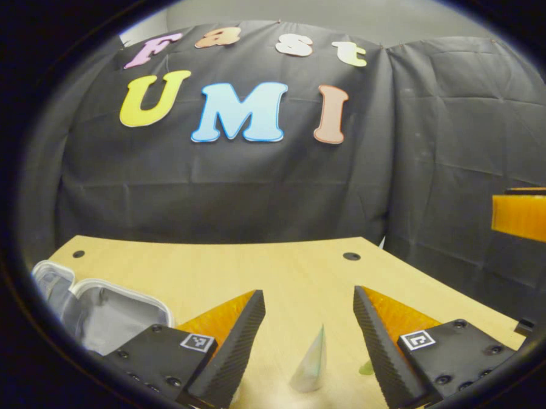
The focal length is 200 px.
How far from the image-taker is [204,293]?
37.4 cm

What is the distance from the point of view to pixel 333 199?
0.944 m

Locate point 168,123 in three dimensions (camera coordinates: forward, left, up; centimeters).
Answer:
(75.5, 51.5, 43.1)

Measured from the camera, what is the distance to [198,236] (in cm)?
85.9

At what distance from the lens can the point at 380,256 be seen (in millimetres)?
572

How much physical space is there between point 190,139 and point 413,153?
1.046 m

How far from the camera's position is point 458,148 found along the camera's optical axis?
56.2 centimetres

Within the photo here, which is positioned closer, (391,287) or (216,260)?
(391,287)

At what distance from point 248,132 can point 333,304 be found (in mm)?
827

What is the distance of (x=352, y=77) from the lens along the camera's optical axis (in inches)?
33.21

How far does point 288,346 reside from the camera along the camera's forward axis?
9.17 inches

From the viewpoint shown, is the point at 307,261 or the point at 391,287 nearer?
the point at 391,287

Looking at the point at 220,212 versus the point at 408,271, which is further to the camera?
the point at 220,212

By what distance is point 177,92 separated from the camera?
0.732 m

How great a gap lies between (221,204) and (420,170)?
93.8cm

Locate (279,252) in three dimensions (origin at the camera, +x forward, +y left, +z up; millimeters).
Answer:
(611, -17, -174)

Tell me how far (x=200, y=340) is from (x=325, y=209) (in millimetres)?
936
